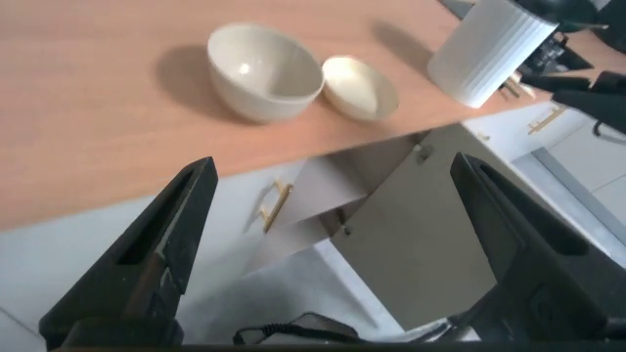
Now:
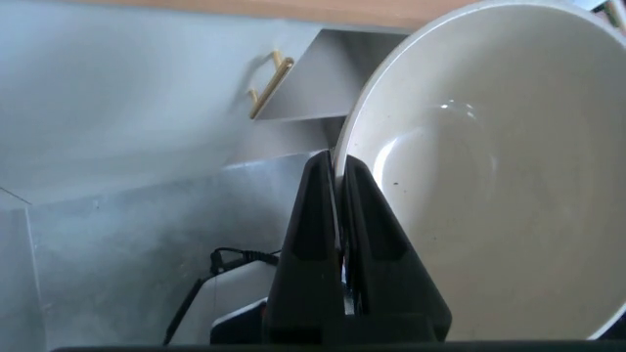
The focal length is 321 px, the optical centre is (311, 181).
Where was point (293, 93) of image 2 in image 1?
[291, 200]
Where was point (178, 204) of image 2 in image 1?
[203, 322]
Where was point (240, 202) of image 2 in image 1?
[259, 307]
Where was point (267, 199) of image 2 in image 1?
[284, 299]
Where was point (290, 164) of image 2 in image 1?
[297, 260]
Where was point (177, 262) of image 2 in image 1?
out of view
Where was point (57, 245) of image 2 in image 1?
out of view
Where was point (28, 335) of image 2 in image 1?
out of view
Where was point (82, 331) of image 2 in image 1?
out of view
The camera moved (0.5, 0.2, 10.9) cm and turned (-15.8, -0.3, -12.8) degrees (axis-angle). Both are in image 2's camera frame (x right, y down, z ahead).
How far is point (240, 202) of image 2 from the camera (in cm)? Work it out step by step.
Match in image 1: (259, 307)
Lens distortion: small
With the camera's turn undone = (259, 307) rotated by (15.8, 0.3, 12.8) degrees = (248, 200)
Parallax in x = 248 - 240 = 8 px, too small to triangulate
Depth by eye ≈ 98.0 cm
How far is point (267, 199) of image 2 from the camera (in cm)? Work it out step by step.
Match in image 1: (284, 299)
Lens distortion: small
With the camera's turn undone = (284, 299) rotated by (15.8, 0.3, 12.8) degrees = (273, 198)
Parallax in x = 273 - 267 = 6 px, too small to triangulate
Depth by eye ≈ 102.8 cm
